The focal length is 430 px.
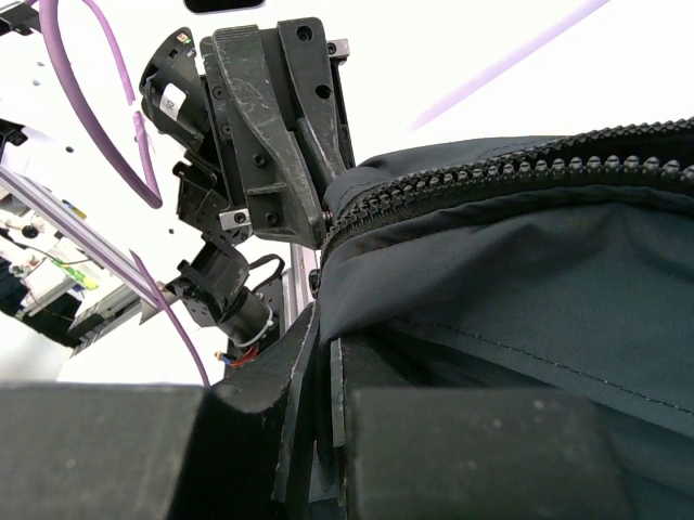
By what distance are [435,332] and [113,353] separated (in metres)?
0.870

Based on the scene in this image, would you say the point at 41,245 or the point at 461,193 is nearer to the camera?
the point at 461,193

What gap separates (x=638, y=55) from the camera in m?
0.524

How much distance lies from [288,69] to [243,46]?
2.4 centimetres

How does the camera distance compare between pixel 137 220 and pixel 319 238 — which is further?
pixel 137 220

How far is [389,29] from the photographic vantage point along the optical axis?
677mm

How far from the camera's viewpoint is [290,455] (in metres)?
0.070

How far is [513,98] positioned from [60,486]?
0.710 metres

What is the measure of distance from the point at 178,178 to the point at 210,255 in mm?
137

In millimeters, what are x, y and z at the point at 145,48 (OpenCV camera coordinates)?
(-292, -317, 608)

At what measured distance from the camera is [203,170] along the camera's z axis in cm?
33.3

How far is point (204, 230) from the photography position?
364 millimetres

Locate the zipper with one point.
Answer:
(510,168)

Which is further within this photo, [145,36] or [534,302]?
[145,36]

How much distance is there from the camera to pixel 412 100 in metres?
0.742

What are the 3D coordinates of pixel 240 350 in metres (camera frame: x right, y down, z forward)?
(-0.142, 0.112, 0.564)

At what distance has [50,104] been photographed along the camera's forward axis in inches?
13.69

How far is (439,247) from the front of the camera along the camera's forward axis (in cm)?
11.1
